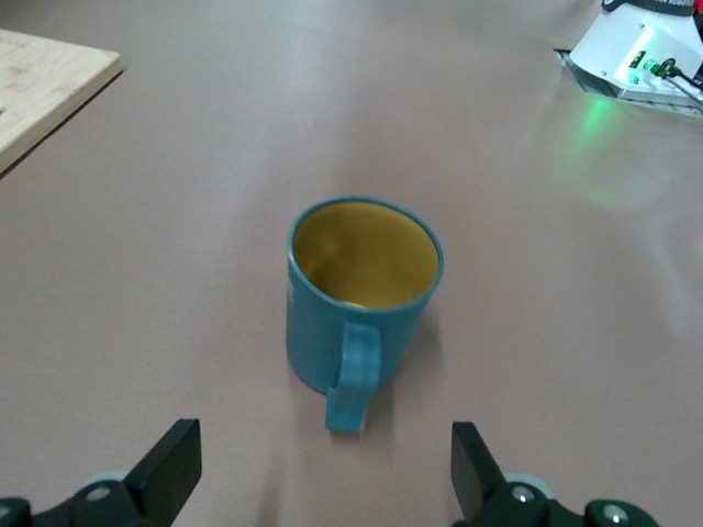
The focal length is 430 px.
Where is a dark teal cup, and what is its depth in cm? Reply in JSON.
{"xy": [365, 258], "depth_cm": 26.3}
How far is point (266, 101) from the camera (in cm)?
49.9
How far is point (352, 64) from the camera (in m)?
0.612
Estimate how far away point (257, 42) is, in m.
0.612
